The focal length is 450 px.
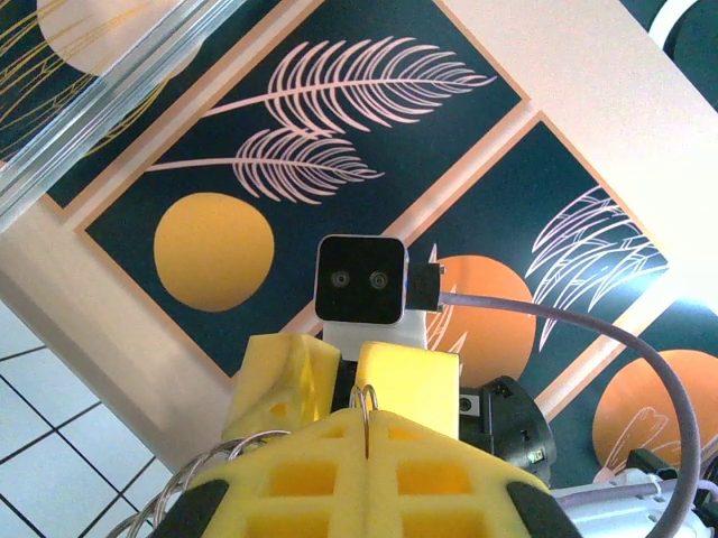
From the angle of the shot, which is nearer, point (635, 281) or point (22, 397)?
point (22, 397)

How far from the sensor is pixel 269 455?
0.072 metres

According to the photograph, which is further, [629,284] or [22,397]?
[629,284]

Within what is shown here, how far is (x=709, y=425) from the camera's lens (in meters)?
0.703

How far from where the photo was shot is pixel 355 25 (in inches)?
25.79

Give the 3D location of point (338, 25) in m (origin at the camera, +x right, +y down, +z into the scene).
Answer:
(-0.028, -0.366, 0.654)

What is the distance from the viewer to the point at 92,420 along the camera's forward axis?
20.99 inches

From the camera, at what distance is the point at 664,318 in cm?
69.1

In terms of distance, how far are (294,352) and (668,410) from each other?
79.2 centimetres

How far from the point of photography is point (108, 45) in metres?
0.575

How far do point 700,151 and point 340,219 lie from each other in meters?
0.568

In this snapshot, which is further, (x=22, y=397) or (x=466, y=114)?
(x=466, y=114)

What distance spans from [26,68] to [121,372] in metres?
0.416

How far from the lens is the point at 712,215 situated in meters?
0.686

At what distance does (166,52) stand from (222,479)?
707mm

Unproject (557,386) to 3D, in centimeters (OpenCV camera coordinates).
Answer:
(31.2, 17.9, 68.9)

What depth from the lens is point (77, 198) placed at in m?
0.648

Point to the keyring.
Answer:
[366, 396]
